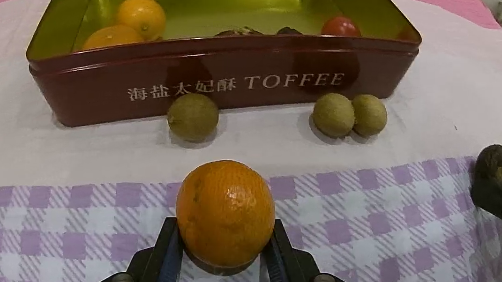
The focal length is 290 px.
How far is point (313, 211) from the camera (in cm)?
13.6
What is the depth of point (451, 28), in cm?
26.0
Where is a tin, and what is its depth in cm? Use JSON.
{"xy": [220, 86], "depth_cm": 14.8}
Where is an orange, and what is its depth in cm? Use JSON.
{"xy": [225, 210], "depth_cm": 9.6}
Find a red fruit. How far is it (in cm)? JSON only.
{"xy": [341, 27], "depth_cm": 17.3}
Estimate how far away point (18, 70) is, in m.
0.18
